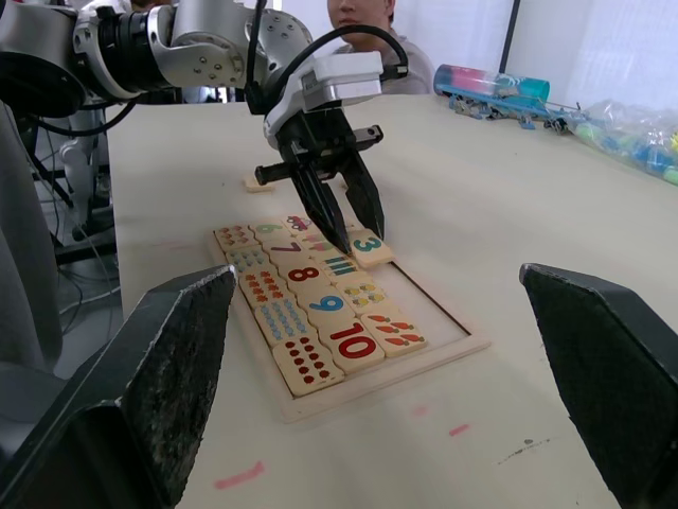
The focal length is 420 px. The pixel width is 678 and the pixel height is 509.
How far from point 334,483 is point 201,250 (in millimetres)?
208

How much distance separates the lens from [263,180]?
1.085 ft

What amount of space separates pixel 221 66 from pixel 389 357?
0.25 meters

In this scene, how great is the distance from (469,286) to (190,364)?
248 millimetres

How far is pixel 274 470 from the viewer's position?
0.17m

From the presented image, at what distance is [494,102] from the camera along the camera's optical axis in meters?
0.77

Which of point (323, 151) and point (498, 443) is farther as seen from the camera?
point (323, 151)

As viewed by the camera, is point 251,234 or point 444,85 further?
point 444,85

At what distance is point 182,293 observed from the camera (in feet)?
0.24

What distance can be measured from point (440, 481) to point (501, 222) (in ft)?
0.87

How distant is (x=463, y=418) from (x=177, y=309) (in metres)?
0.17

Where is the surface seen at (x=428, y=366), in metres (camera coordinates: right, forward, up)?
(0.049, 0.225, -0.061)

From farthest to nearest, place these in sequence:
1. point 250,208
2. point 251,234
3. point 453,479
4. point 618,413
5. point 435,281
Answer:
1. point 250,208
2. point 251,234
3. point 435,281
4. point 453,479
5. point 618,413

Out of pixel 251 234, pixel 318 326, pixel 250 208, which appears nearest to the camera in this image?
pixel 318 326

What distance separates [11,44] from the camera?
0.29m

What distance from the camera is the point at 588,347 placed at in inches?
2.98

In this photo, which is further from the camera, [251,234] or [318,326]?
[251,234]

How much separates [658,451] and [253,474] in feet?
0.49

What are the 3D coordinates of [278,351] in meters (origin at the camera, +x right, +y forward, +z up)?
(-0.033, 0.225, -0.053)

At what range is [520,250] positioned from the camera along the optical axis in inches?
13.31

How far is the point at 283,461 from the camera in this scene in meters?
0.18

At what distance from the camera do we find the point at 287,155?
31.3 cm

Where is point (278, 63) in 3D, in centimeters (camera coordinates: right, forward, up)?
(-4.5, 30.3, 14.2)
